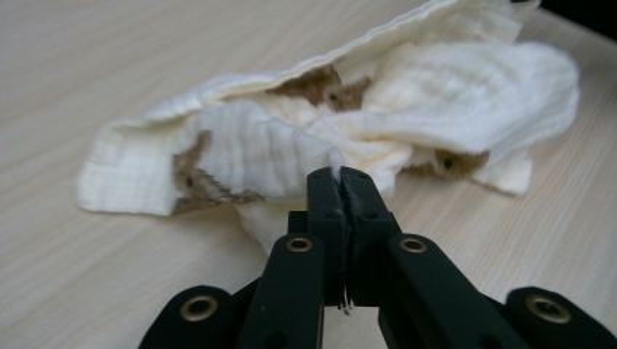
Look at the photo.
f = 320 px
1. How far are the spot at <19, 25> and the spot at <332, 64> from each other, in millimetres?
233
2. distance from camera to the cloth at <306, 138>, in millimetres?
121
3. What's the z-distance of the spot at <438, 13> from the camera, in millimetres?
175
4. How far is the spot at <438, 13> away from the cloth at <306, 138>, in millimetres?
119
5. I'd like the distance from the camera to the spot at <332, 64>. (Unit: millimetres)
187
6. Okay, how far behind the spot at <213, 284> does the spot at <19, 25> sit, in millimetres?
85
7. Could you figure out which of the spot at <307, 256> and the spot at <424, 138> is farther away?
spot at <424, 138>
